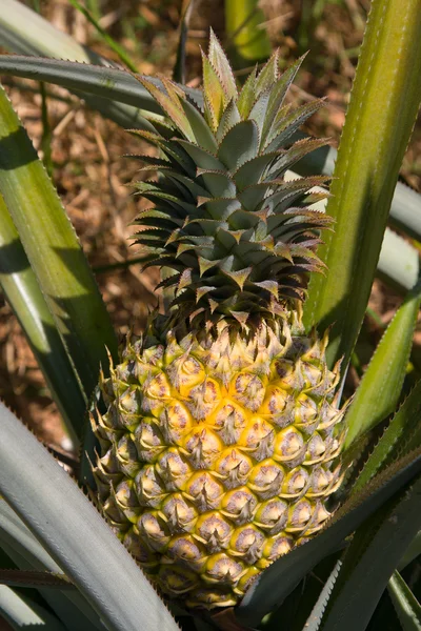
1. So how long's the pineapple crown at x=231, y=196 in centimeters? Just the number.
14.7
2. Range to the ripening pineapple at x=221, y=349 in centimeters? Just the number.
57.2
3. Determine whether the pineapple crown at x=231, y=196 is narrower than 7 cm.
No.
